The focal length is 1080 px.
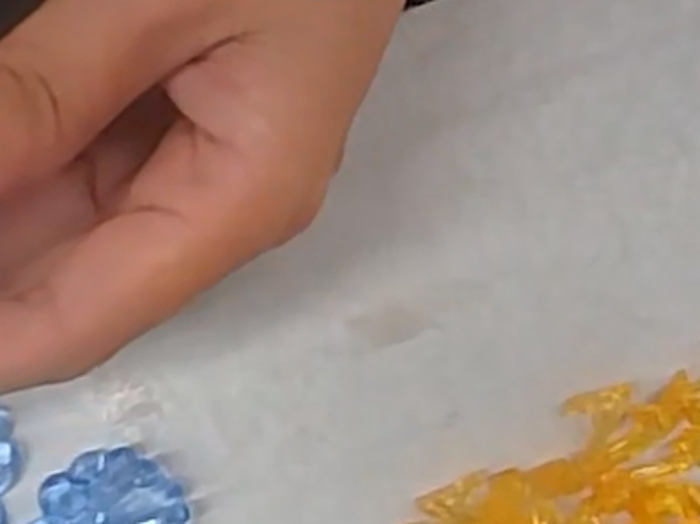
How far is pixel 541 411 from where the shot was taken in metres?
0.216

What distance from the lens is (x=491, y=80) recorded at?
22.5cm

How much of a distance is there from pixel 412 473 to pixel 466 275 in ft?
0.135

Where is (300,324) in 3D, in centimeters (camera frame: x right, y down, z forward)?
(-0.9, 1.2, 22.1)

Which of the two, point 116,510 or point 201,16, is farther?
point 116,510

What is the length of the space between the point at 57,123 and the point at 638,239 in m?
0.115

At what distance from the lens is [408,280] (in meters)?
0.221

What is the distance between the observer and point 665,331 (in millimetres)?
213

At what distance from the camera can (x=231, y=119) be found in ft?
0.563

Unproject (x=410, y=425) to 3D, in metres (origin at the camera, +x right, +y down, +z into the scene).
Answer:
(0.013, 0.033, 0.219)

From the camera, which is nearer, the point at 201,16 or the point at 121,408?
the point at 201,16

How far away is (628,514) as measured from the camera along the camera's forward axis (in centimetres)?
20.4

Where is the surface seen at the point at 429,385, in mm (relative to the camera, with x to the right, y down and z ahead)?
(17, 25, 219)

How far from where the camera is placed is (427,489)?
21.6 cm

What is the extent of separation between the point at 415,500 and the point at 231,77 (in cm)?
9.3

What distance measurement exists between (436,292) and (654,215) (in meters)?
0.048

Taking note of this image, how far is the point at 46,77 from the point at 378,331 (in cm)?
8.6

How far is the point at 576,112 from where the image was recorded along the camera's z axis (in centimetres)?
22.1

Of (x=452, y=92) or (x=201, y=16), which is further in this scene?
(x=452, y=92)

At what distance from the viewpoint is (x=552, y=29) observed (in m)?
0.224
